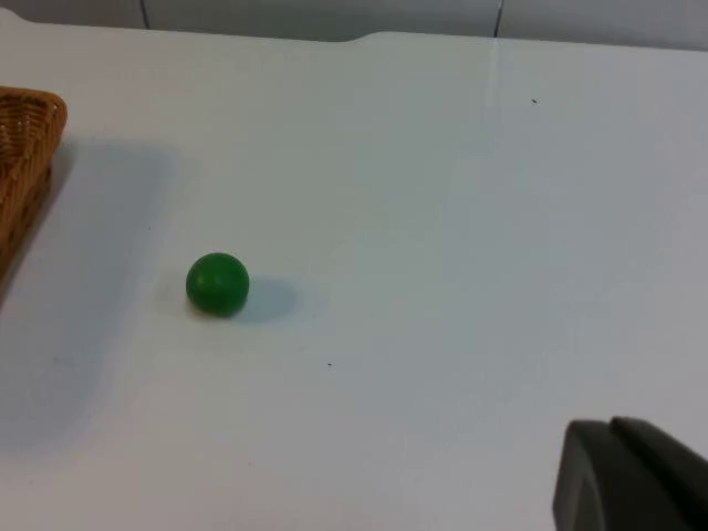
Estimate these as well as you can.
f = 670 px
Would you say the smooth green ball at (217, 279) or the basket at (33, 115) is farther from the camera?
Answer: The basket
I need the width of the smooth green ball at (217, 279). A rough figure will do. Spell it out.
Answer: Forty-two millimetres
